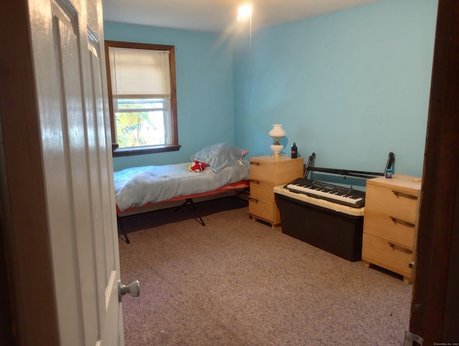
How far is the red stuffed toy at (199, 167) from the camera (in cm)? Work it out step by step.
Endpoints: (189, 166), (207, 166)
True span ≈ 21.7 cm
Apparent span = 207 - 189 = 18 px
Focal length ≈ 340 px
Depth = focal length × true span / apparent span = 340 × 21.7 / 18 = 409.9 cm
